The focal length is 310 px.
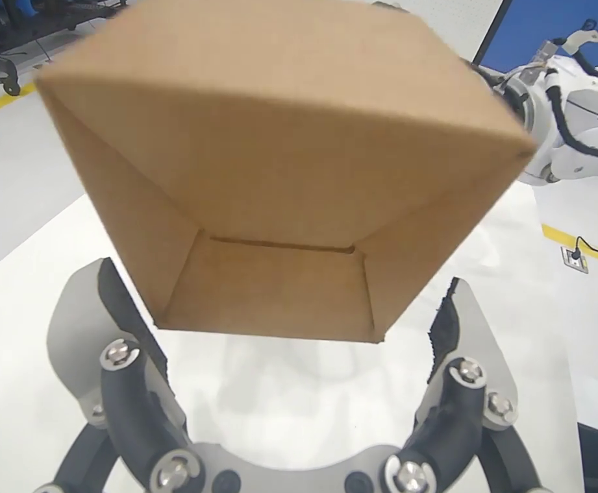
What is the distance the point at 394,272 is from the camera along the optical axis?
86 mm

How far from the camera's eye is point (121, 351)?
7.5cm

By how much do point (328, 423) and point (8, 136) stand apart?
1811mm

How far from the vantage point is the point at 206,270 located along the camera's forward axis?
0.087 m

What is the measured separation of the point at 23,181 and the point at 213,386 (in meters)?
1.406

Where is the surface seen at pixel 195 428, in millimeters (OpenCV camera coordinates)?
(-80, 141, 228)

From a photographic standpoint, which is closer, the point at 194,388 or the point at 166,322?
the point at 166,322

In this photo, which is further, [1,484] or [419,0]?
[419,0]

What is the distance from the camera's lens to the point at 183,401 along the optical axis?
0.787 ft

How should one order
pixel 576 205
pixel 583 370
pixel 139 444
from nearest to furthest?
pixel 139 444
pixel 583 370
pixel 576 205

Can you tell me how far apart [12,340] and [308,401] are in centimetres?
25.7

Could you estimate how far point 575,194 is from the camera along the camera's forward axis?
69.43 inches

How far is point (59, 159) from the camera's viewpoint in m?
1.276

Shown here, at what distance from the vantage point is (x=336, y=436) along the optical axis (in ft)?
0.806

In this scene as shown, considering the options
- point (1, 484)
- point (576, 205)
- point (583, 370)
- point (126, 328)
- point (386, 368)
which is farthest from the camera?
point (576, 205)

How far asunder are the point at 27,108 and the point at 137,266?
2.022 m

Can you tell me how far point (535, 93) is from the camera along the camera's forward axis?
0.220m

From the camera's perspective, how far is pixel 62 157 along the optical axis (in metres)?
1.289

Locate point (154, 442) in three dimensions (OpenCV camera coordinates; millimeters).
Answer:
(-30, 41, 60)

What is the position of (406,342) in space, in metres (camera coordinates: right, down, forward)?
(0.113, 0.100, 0.319)

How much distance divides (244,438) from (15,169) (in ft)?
5.058

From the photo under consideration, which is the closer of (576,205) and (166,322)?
(166,322)

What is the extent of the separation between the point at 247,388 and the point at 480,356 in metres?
0.214
